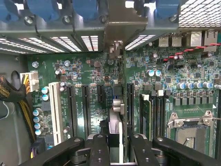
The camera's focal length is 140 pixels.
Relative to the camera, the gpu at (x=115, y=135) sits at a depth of 112mm.
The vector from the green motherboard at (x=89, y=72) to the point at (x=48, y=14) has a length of 122mm.
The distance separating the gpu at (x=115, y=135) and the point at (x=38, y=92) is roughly 130mm.
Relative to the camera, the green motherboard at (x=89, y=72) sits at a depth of 188mm.
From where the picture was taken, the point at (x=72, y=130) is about 193mm away.
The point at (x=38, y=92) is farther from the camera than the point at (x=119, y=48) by 74mm.
